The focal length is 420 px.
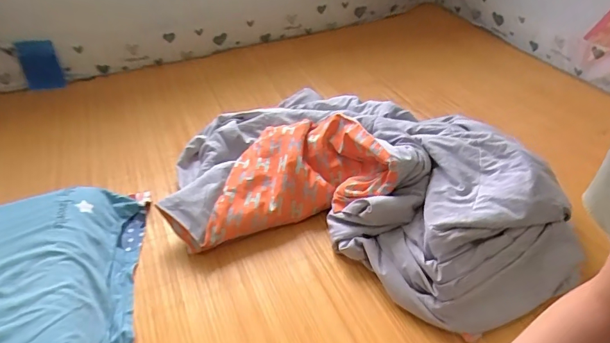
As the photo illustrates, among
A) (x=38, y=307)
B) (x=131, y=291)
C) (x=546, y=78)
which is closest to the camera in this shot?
(x=38, y=307)

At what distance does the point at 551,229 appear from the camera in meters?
0.749

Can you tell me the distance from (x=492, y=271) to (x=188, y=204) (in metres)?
0.619

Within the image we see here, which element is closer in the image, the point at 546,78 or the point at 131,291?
the point at 131,291

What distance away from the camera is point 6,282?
0.757 m

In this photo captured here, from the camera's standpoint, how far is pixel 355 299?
2.610ft

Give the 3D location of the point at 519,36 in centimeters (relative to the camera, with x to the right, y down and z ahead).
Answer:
(78.8, -49.8, 152.9)

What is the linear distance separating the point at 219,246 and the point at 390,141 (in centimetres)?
43.8

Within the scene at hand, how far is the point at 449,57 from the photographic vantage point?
1578mm

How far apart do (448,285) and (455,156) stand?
0.269m

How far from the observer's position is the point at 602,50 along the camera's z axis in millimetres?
1252

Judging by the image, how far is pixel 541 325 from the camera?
0.391 meters

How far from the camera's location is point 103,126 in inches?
53.53

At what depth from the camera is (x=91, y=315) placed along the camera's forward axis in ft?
2.442

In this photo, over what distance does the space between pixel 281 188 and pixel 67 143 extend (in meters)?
0.777

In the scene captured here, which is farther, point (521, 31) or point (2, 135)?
point (521, 31)

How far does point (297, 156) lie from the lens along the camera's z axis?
957mm

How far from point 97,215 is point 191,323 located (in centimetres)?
34.0

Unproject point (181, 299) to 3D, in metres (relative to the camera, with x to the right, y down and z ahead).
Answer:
(-0.244, 0.252, 0.831)

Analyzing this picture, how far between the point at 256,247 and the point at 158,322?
0.238 metres

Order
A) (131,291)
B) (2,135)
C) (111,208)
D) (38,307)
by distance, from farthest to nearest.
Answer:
(2,135), (111,208), (131,291), (38,307)

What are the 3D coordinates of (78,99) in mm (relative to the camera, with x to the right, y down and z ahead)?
(-732, -234, 1373)

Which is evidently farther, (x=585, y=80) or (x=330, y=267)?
(x=585, y=80)
